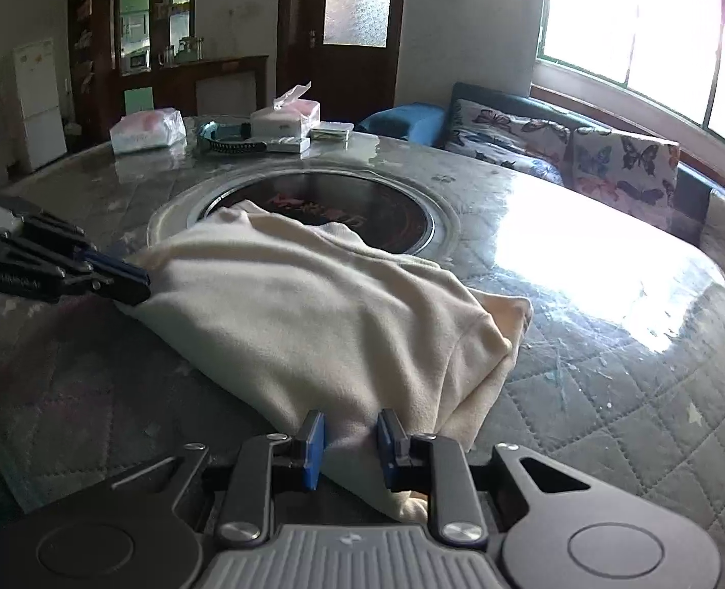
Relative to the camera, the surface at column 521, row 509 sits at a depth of 0.059 m.
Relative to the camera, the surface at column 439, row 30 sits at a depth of 1.740 m.
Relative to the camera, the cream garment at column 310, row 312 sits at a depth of 0.194 m.
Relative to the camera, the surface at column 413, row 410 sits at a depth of 0.153 m.
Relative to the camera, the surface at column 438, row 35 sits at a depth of 1.759 m.
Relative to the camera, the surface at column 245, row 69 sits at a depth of 2.148 m.
